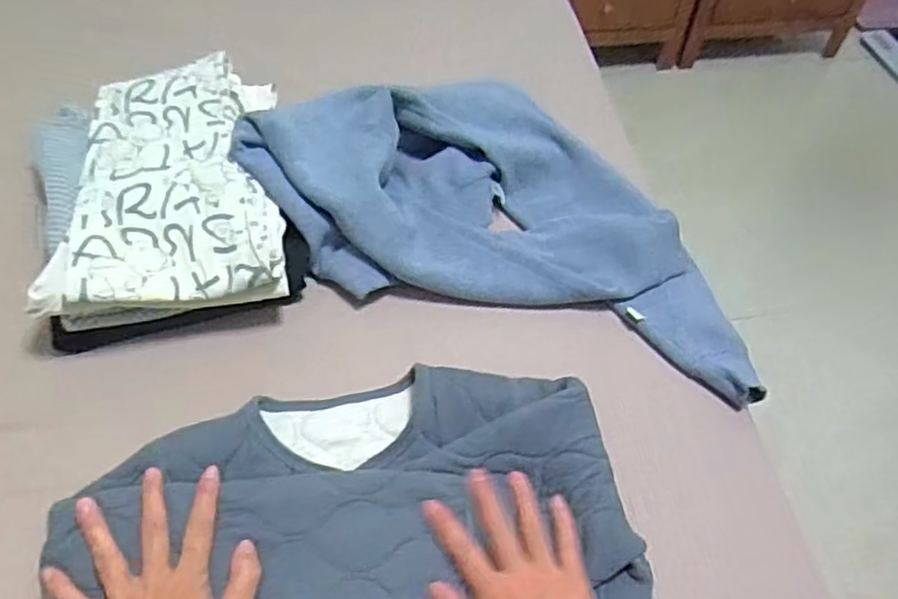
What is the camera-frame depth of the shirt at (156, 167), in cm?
65.4
